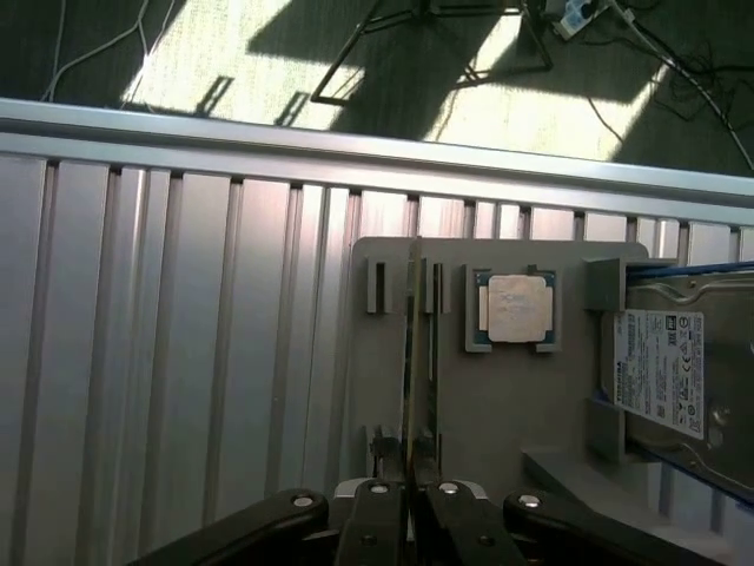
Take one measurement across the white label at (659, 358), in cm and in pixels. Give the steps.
Actual size ~ 6.1 cm
Opposite edges: (659, 311), (659, 422)
Size in the image = 422 - 311 = 111 px
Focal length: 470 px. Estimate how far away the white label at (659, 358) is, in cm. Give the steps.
Distance from the camera = focal length * actual size / size in the image = 470 * 6.1 / 111 = 25.8 cm
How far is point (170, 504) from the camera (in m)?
0.301
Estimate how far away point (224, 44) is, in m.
1.143
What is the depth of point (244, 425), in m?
0.306
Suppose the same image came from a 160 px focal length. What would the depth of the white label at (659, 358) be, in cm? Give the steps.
Distance from the camera = focal length * actual size / size in the image = 160 * 6.1 / 111 = 8.8 cm
